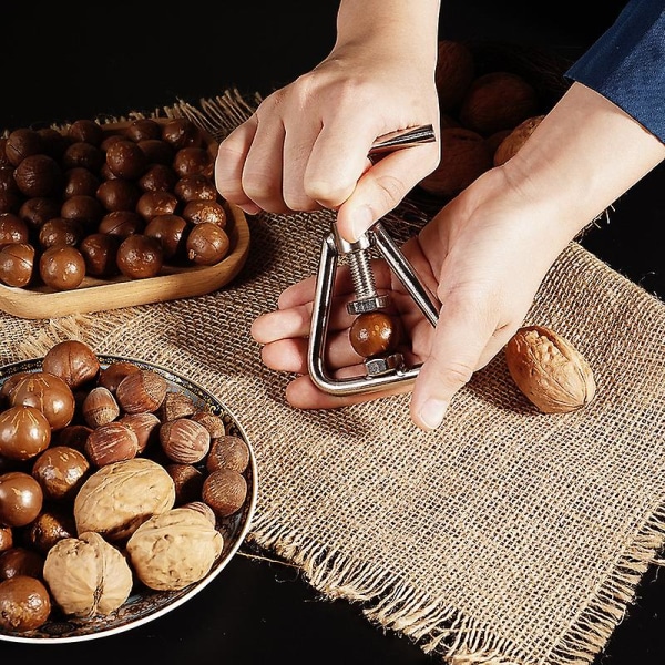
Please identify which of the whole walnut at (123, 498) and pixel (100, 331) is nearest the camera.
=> whole walnut at (123, 498)
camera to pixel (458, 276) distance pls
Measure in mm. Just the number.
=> 723
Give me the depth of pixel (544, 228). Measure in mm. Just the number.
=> 746
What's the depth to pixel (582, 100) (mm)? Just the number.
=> 744
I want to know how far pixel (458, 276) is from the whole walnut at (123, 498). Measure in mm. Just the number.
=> 187
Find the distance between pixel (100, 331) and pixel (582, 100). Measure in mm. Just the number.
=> 282
